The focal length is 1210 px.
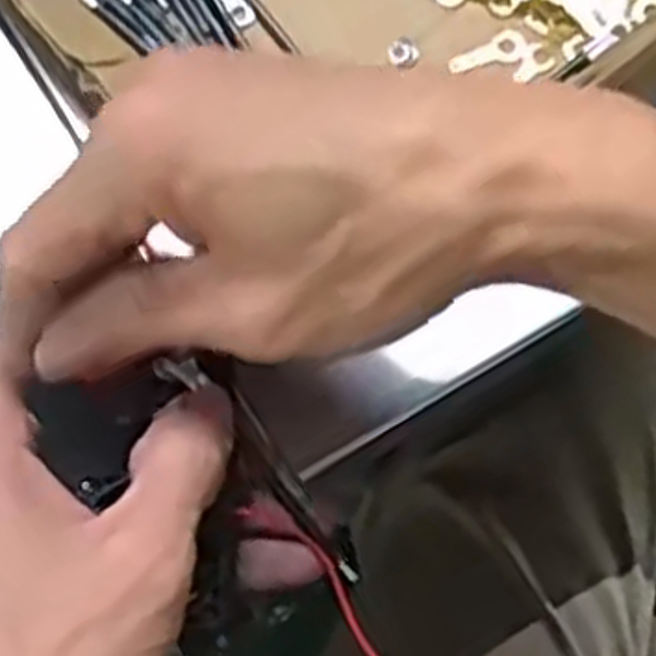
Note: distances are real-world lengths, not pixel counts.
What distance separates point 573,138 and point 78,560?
14.4cm

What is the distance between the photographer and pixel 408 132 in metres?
0.263

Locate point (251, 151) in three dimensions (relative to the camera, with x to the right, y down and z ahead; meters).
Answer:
(-0.016, -0.037, 0.257)

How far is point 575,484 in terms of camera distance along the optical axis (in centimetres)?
51.4

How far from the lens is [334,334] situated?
0.900ft

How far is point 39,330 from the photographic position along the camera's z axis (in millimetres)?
295

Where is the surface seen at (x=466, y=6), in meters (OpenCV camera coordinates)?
(0.043, -0.102, 0.406)

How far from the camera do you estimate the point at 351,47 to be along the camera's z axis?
0.397m

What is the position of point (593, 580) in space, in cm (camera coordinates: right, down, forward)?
(11.1, 10.6, 51.1)

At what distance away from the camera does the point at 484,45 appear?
402 mm

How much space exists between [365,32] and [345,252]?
0.517 feet

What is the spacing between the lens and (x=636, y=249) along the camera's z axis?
0.268 metres

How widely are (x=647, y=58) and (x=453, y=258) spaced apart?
14.4cm

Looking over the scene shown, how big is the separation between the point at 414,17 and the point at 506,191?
15.8 cm

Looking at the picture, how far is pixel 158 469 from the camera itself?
0.288 meters

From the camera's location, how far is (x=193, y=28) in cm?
39.4
